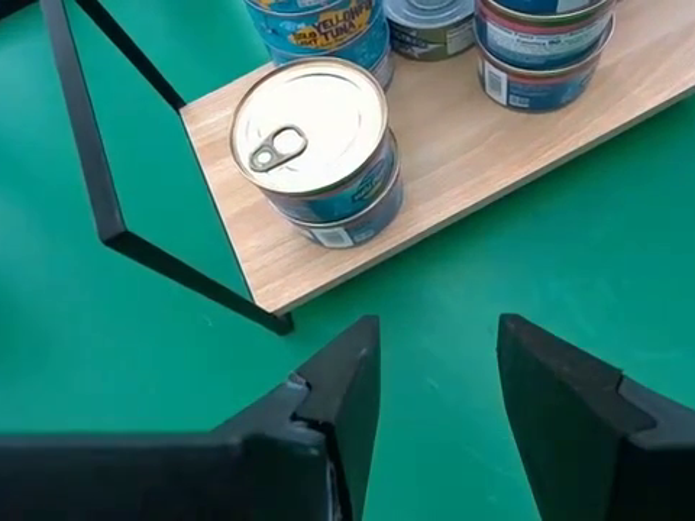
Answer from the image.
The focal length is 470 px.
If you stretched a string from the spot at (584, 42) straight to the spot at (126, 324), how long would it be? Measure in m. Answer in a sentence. The straight-line distance between the spot at (584, 42) and the spot at (126, 324) is 0.379 m.
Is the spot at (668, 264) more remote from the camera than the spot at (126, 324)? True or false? False
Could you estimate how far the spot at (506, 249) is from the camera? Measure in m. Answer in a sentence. Seen from the camera, the spot at (506, 249) lies at a depth of 0.329 m.
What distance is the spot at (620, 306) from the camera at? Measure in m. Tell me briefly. The depth of the spot at (620, 306) is 0.295 m.
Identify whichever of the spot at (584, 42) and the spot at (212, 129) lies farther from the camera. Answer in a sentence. Of the pair the spot at (584, 42) and the spot at (212, 129), the one farther out is the spot at (212, 129).
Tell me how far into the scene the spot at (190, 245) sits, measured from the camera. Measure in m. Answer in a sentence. The range from the camera to the spot at (190, 245) is 0.396 m.
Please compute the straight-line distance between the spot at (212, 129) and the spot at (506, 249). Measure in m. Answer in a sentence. The distance from the spot at (212, 129) to the spot at (506, 249) is 0.250 m.
